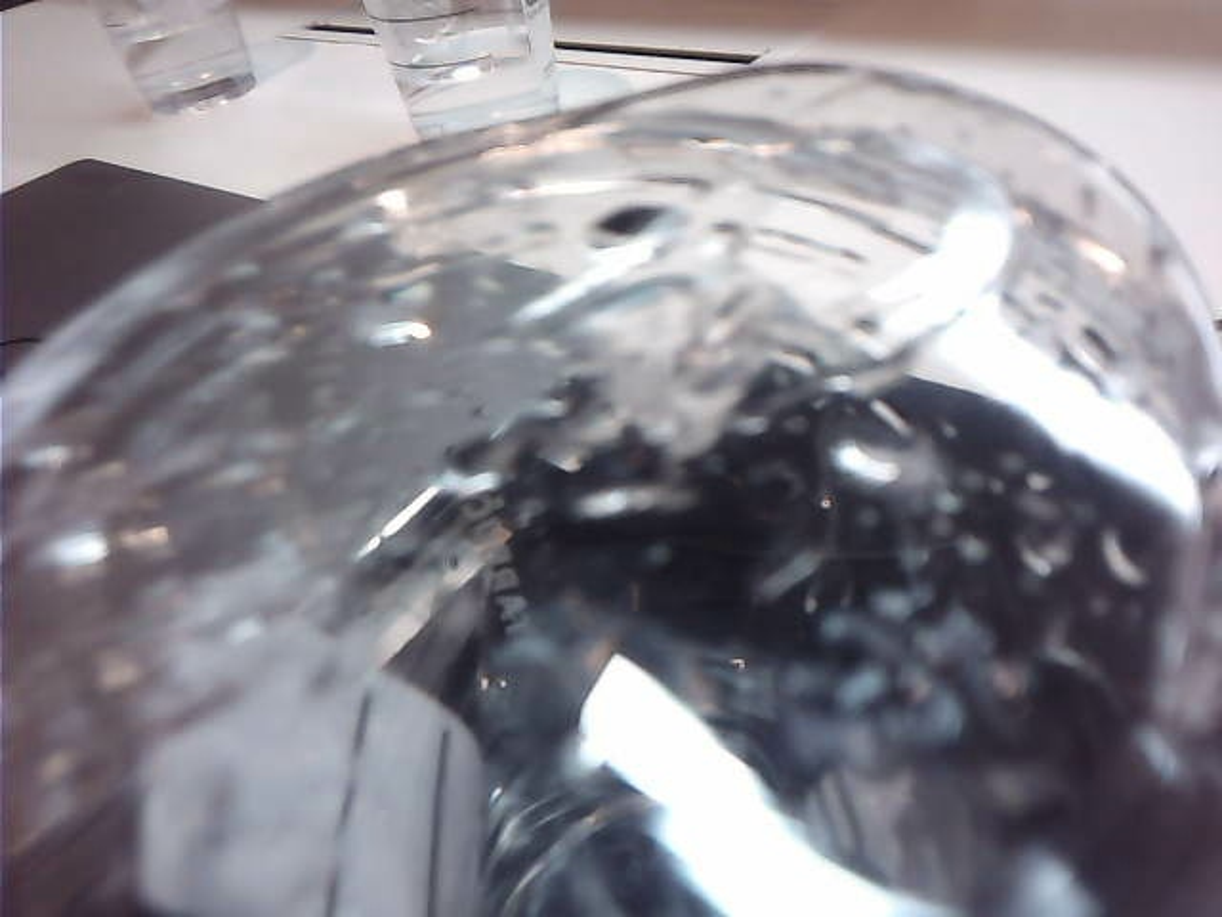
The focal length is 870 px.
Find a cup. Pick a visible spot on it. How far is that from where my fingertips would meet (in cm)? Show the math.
Where the fingertips would meet: pixel (540, 794), depth ≈ 9.6 cm
Cup: pixel (472, 62), depth ≈ 34.9 cm
Forward = object depth - fingertip depth = 34.9 - 9.6 = 25.3 cm
Right of the fingertips ≈ -5.1 cm
Down from the fingertips ≈ -19.4 cm
Distance = √(forward² + right² + down²) = √(25.3² + (-5.1)² + (-19.4)²) = 32.3 cm
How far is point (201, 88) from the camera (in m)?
0.504
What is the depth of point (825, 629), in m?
0.167
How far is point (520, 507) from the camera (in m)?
0.204
